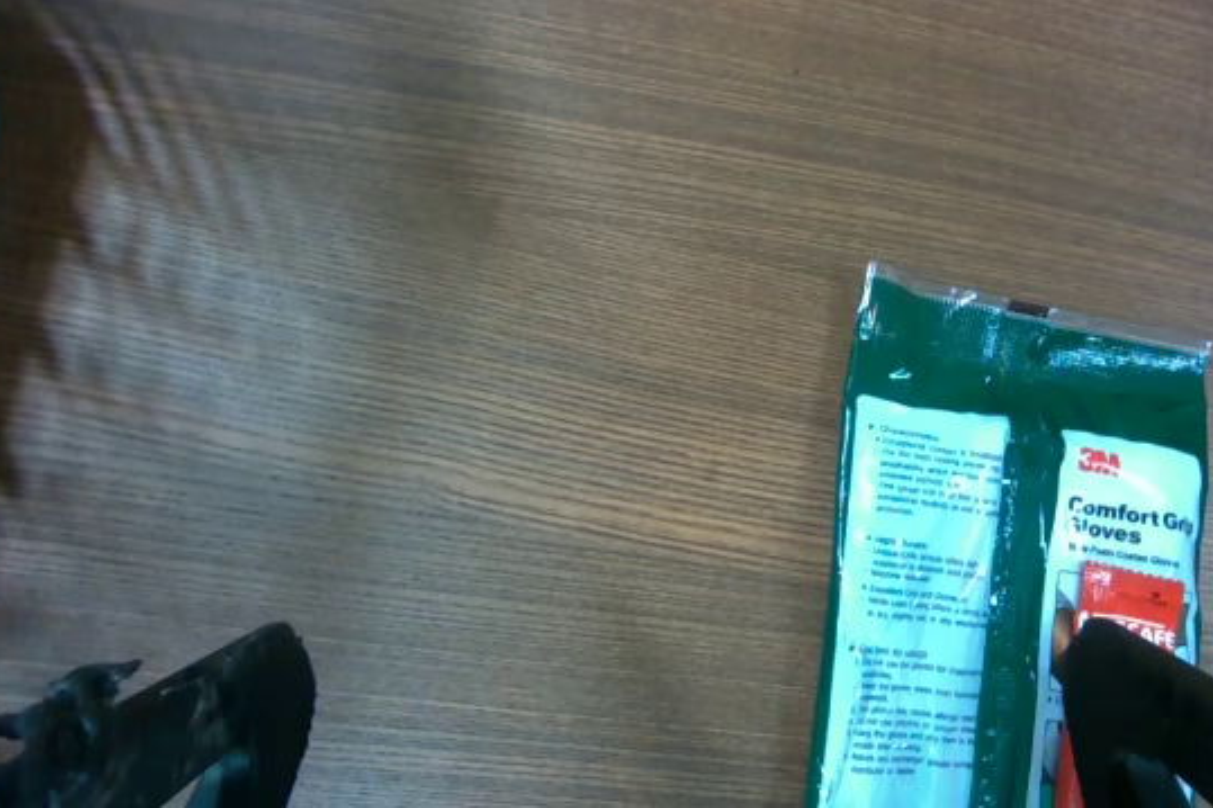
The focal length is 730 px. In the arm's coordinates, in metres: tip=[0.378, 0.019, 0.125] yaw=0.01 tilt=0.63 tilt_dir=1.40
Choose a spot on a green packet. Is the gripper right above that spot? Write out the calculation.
Green packet: at (1022, 435)
Spot straight below the gripper: (633, 583)
Offset right in the image: about 0.126 m
Offset up in the image: about 0.049 m
Image right, in the arm's axes = (cos(yaw), sin(yaw)) = (cos(0.01), sin(0.01)) = (1.000, 0.010)
Image up, in the arm's axes = (-sin(yaw), cos(yaw)) = (-0.010, 1.000)
Move = offset right * image right + offset up * image up = 0.126 * (1.000, 0.010) + 0.049 * (-0.010, 1.000) = (0.126, 0.050) m
Target = tip + move = (0.378, 0.019) + (0.126, 0.050) = (0.504, 0.069) m
Length of the move = sqrt(0.126^2 + 0.050^2) = 0.136 m
Lined up (within 0.02 m)? 0.136 >= 0.02, so no
